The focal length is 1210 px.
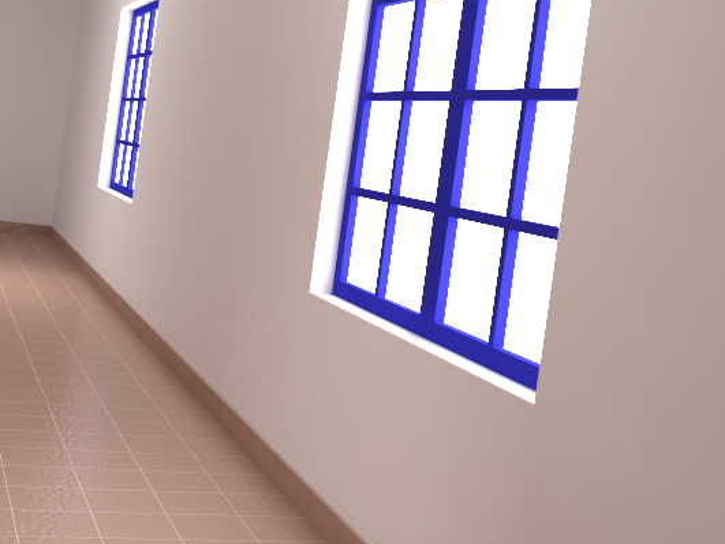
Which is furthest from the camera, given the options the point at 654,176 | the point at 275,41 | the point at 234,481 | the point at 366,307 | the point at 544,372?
the point at 275,41

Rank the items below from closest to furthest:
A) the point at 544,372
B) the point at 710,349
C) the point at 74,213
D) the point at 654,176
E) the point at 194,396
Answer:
the point at 710,349 < the point at 654,176 < the point at 544,372 < the point at 194,396 < the point at 74,213

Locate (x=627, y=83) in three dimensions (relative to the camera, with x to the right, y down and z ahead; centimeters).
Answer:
(55, -39, 248)

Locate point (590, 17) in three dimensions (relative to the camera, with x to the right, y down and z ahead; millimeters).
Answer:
(506, -566, 2647)

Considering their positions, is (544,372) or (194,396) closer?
(544,372)

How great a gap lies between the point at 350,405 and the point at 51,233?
29.7 feet

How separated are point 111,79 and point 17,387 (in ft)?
15.4

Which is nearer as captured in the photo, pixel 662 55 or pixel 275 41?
pixel 662 55

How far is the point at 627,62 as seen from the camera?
2.49 metres

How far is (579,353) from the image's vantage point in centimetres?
257

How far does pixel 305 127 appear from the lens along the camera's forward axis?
4567 mm

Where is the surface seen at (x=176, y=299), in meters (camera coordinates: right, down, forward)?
(-0.97, 0.14, 6.39)

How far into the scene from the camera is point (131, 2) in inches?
356

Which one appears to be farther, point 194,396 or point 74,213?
point 74,213

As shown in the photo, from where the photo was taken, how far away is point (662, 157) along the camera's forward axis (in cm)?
234

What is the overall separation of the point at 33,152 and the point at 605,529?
10753 millimetres

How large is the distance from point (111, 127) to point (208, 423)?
4.92 metres

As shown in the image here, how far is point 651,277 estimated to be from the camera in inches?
92.3

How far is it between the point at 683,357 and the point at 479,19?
150cm

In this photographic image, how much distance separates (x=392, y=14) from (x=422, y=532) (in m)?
1.92

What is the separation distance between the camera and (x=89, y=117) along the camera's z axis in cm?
1060

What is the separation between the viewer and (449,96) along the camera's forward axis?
3.54m

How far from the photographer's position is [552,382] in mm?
2668
